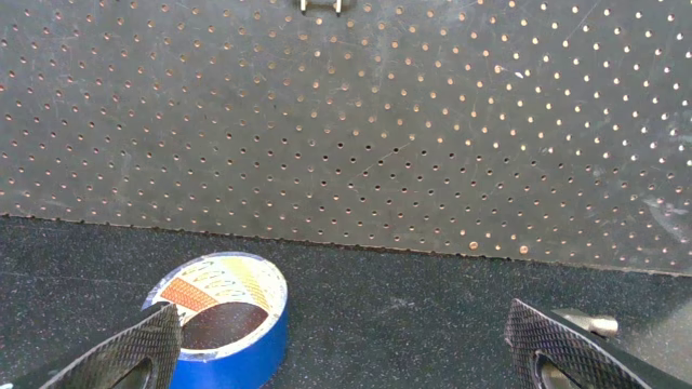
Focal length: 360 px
1. What's the spacing between the jaw tips and the tape roll?
It measures 20.8 cm.
